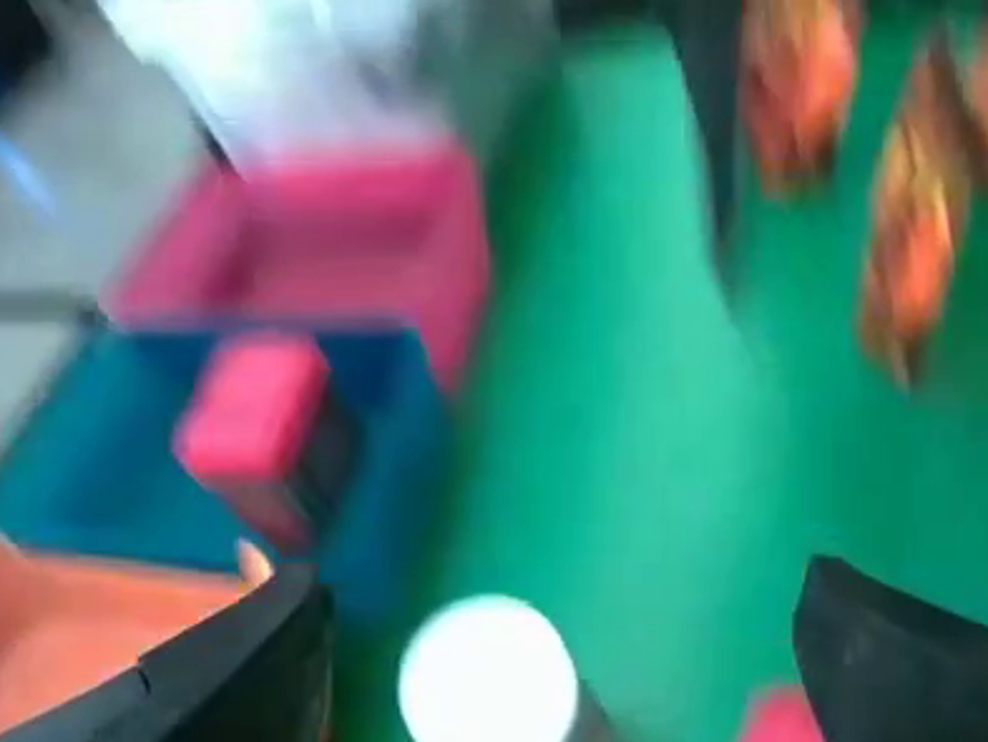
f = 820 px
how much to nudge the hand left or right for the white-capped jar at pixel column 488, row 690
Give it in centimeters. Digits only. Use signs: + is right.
-1.0
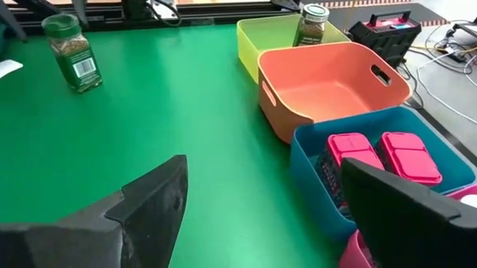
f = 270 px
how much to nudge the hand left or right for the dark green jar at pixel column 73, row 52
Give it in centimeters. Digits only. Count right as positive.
-25.2
